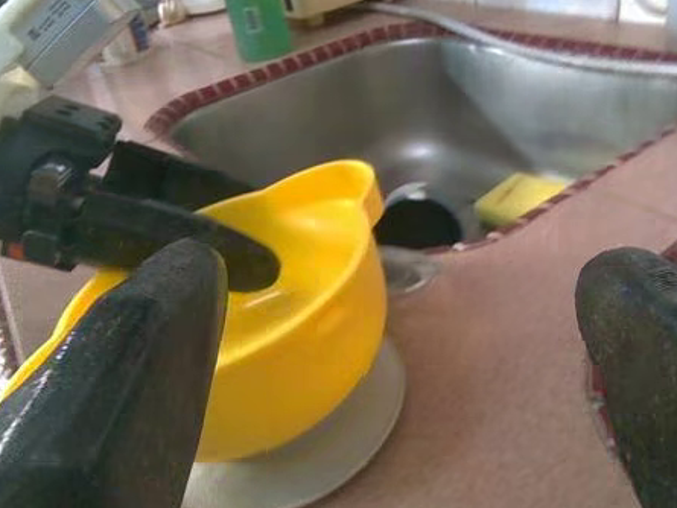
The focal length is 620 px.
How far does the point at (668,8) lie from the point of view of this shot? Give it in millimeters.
453 mm
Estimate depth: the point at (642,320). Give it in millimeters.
78 mm
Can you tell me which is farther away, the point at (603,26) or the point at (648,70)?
The point at (603,26)
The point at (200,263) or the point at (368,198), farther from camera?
The point at (368,198)
